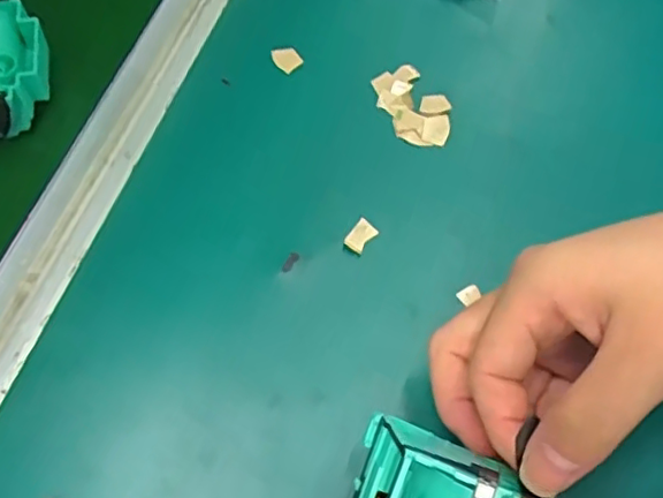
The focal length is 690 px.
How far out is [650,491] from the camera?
1.093 feet

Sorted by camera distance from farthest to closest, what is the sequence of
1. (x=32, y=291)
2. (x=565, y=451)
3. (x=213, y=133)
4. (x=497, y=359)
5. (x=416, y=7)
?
(x=416, y=7)
(x=213, y=133)
(x=32, y=291)
(x=497, y=359)
(x=565, y=451)

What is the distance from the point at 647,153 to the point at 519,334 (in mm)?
224

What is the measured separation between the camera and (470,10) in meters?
0.41

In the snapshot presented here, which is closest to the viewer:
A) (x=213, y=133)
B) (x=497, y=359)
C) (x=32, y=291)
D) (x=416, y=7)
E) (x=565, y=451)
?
(x=565, y=451)

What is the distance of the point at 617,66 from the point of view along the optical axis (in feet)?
1.37

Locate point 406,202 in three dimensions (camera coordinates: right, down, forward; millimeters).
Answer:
(40, -25, 364)

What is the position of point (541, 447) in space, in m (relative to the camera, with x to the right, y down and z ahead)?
(0.068, 0.064, 0.224)

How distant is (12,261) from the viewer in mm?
340

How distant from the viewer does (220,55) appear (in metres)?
0.40

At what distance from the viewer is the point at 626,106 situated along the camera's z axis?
41.3 cm

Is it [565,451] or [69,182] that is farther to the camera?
[69,182]

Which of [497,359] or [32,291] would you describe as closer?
[497,359]

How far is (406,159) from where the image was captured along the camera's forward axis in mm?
374

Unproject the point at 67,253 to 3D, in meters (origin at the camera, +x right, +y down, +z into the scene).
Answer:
(-0.132, 0.002, 0.343)

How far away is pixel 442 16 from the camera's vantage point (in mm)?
410

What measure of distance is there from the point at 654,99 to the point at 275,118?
0.23 m

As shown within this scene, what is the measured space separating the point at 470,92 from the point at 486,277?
11.2 centimetres

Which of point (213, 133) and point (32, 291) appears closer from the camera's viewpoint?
point (32, 291)

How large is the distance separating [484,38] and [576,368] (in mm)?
219

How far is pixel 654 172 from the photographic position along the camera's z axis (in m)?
0.41

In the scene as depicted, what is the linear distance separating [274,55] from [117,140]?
0.10 metres

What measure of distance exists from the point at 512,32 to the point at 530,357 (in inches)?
9.33
